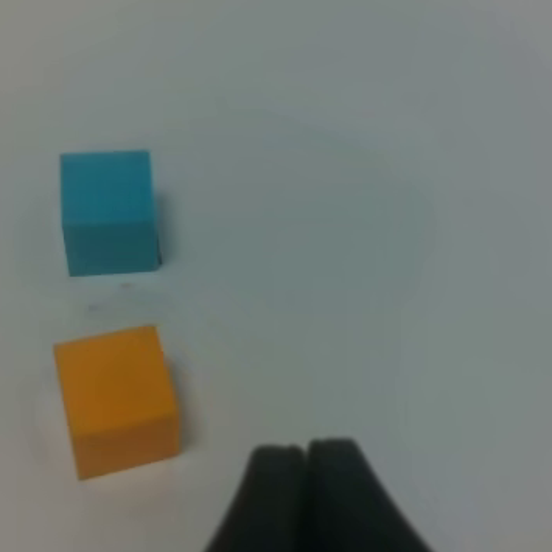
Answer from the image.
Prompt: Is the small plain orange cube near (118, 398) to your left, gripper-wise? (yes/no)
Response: Yes.

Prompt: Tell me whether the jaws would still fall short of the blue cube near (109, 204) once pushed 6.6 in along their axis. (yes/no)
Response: Yes.

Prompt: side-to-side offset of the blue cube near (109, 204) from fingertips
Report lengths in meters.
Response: Laterally, the blue cube near (109, 204) lies away from the gripper tips by 0.062 m to the left.

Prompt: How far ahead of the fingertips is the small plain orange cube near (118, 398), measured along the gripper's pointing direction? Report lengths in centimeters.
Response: The forward distance from the fingertips along the approach axis to the small plain orange cube near (118, 398) is 20.8 cm.

